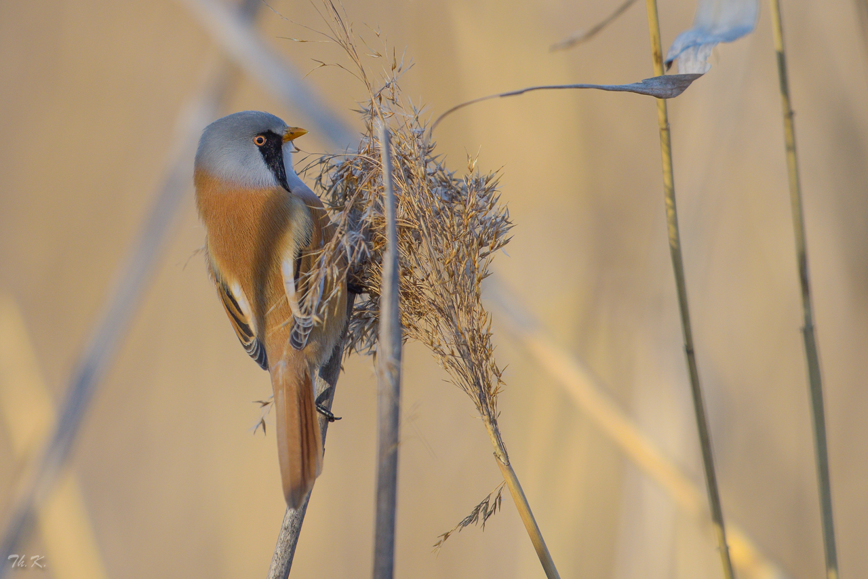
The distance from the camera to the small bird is 261 mm.
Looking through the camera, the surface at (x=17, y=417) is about 366 mm away.
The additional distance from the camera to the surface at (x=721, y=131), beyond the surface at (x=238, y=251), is 66 mm.
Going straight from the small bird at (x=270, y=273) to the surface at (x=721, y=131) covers 205 mm.
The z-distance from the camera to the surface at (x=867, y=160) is 343 mm.
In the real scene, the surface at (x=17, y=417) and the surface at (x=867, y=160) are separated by 413 mm, point to point.
